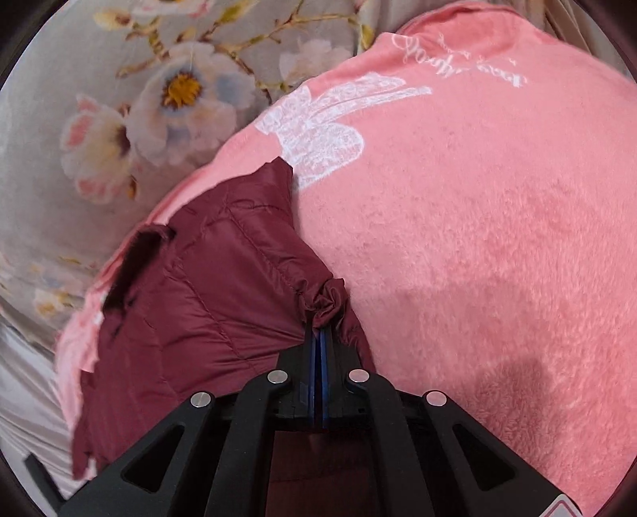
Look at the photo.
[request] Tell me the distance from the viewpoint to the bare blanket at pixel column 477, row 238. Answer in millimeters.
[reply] The camera is separated from the bare blanket at pixel column 477, row 238 by 97 mm.
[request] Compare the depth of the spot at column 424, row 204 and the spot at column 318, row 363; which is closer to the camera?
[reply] Of the spot at column 424, row 204 and the spot at column 318, row 363, the one in front from the camera's view is the spot at column 318, row 363.
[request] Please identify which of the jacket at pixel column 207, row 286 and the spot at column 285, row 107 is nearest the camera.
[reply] From the camera's viewpoint, the closer of the jacket at pixel column 207, row 286 and the spot at column 285, row 107 is the jacket at pixel column 207, row 286.
